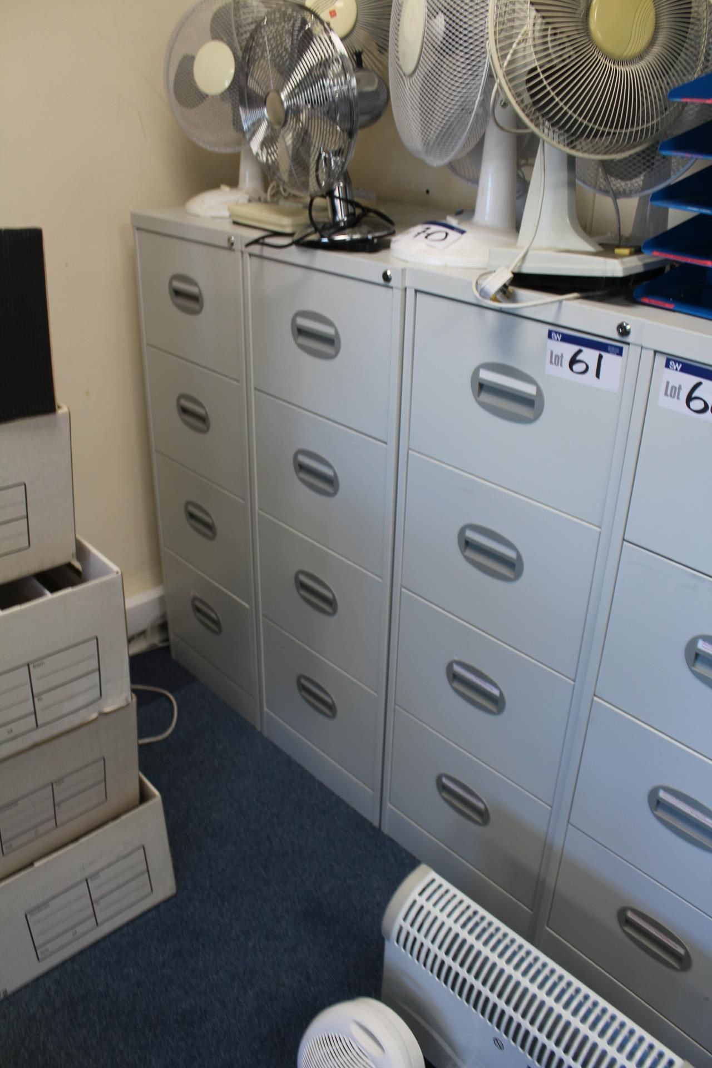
Between the fan base seen at <574, 264> and the point at <211, 297>, the one closer to the camera is the fan base seen at <574, 264>.
The distance from the camera to the grey metal filing cabinet seen at <494, 577> is 2.3 m.
The distance from the camera to the filing cabinet drawer seen at <510, 407> comes out to 2.2 m.
Of the point at <351, 337> and the point at <364, 840>, the one with the larger depth is the point at <364, 840>.
